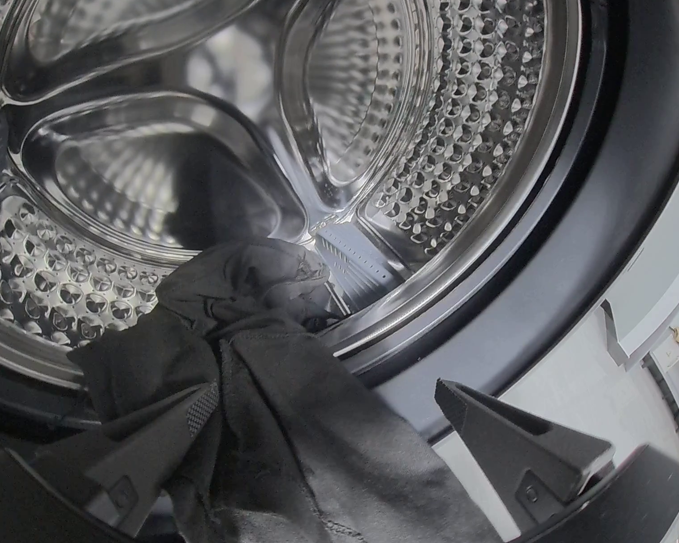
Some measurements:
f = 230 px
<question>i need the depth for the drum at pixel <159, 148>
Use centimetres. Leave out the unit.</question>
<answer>17.8</answer>
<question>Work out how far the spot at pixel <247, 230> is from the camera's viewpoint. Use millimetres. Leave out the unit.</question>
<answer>305</answer>
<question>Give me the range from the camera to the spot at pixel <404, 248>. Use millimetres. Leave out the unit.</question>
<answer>308</answer>
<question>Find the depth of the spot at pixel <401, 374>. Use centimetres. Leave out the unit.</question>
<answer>13.6</answer>
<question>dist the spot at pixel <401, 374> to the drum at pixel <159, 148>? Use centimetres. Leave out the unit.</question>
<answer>29.2</answer>
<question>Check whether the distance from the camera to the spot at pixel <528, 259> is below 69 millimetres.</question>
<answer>No</answer>
